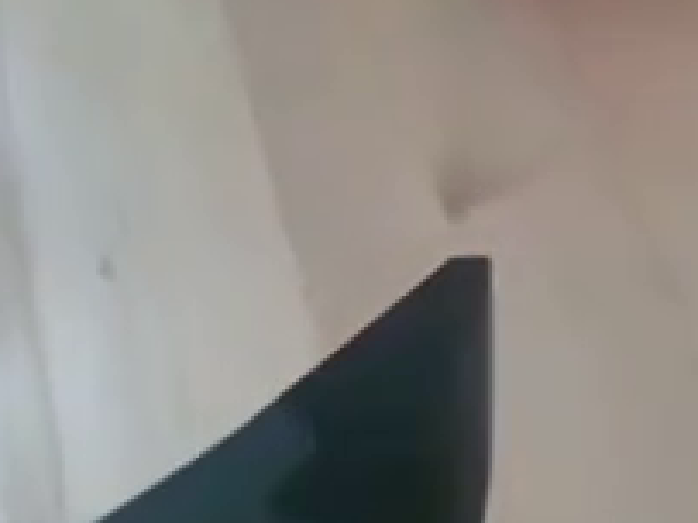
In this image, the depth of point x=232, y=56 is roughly 341mm.
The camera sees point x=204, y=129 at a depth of 340mm.
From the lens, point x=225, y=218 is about 327mm away.
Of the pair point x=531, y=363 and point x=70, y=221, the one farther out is point x=70, y=221.
